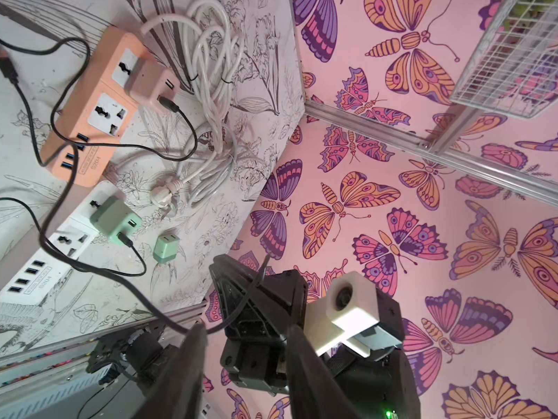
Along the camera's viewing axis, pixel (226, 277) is 20.2 centimetres out.
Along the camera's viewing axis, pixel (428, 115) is 64.6 centimetres out.
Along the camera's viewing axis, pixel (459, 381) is 63.6 centimetres out.
